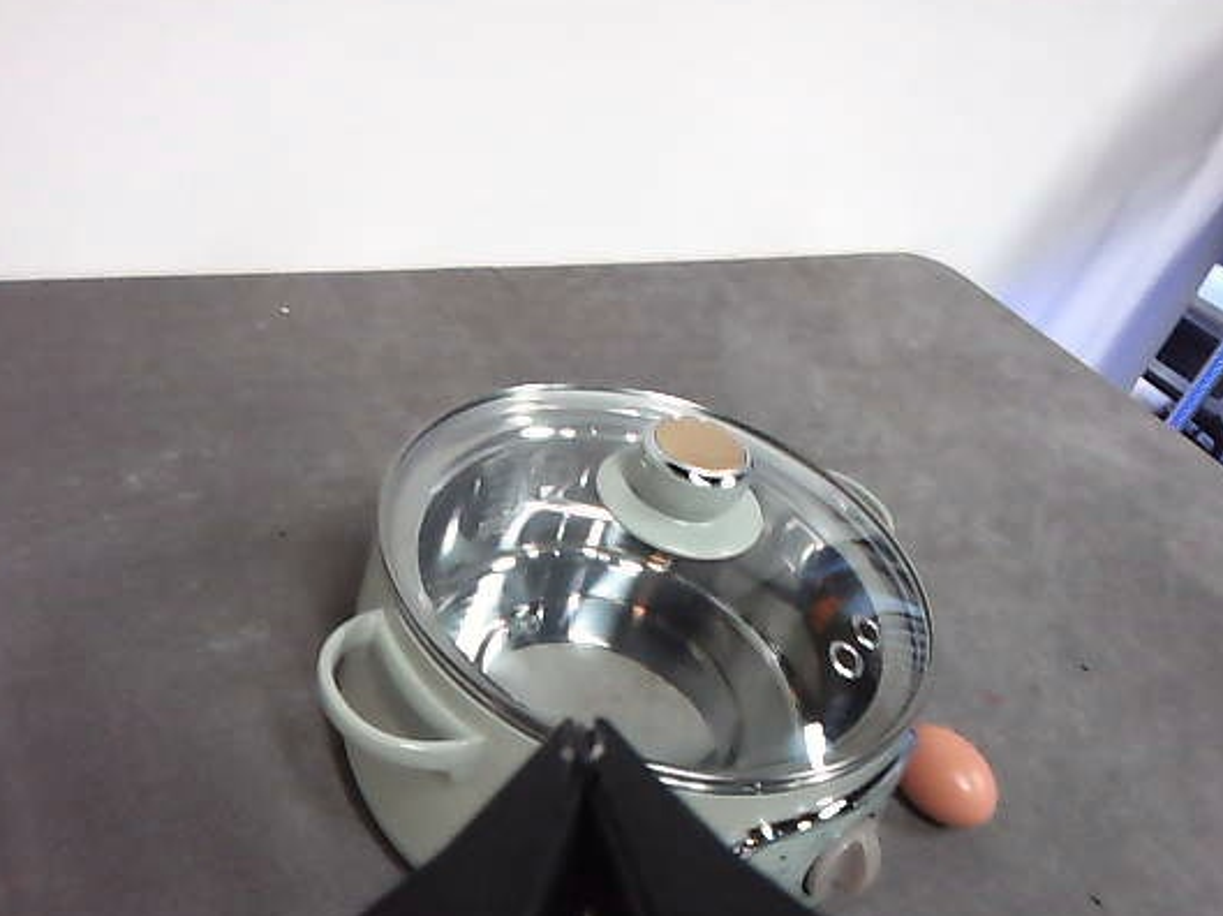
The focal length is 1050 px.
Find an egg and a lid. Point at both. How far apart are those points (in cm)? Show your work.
Egg: at (946, 773), depth ≈ 53.6 cm
Lid: at (660, 591), depth ≈ 55.3 cm
Difference across the image ≈ 17.1 cm
Depth difference = 55.3 - 53.6 = 1.7 cm
Total distance = sqrt(difference across the image^2 + depth difference^2) = sqrt(17.1^2 + 1.7^2) = 17.2 cm
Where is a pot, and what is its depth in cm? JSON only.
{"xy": [454, 796], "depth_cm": 38.4}
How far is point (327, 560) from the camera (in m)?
0.586
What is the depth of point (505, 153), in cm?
84.6
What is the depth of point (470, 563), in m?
0.503
